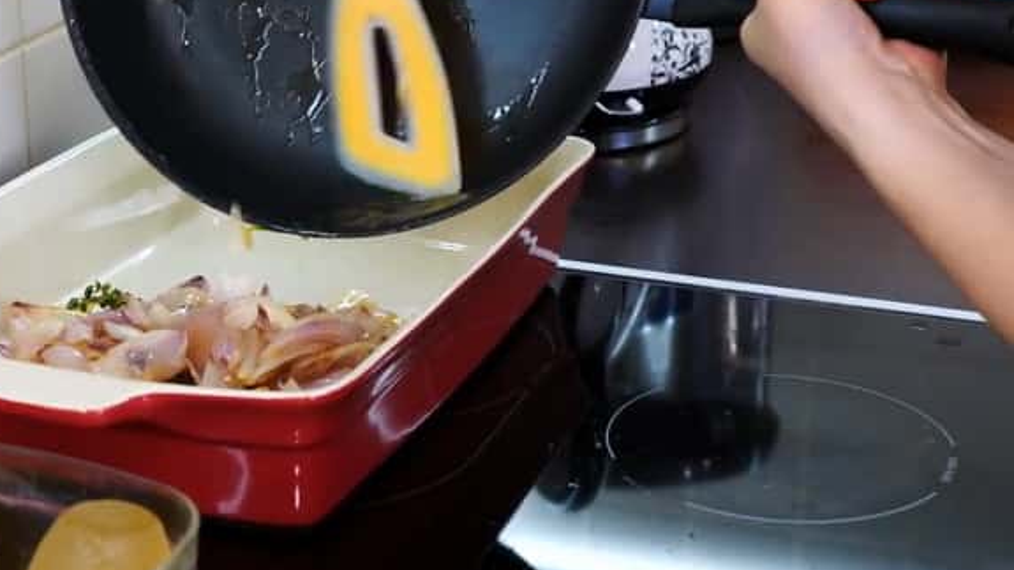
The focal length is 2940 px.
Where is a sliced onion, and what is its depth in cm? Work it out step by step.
Position in the image: (305, 341)
Edges: (258, 362), (358, 325)
Size in the image = sqrt((358 - 258)^2 + (362 - 325)^2) = 107 px
Actual size ≈ 4.9 cm
Depth = focal length * actual size / size in the image = 2940 * 4.9 / 107 = 134.6 cm
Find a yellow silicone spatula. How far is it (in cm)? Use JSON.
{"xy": [411, 66], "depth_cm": 137.2}
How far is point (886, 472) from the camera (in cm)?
138.4
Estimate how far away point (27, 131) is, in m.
1.548
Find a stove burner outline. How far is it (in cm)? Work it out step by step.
Position in the image: (812, 523)
Edges: (607, 449), (956, 463)
Size in the image = sqrt((956 - 607)^2 + (463 - 449)^2) = 349 px
Actual size ≈ 16.4 cm
Depth = focal length * actual size / size in the image = 2940 * 16.4 / 349 = 138.2 cm
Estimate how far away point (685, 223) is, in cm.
162.8
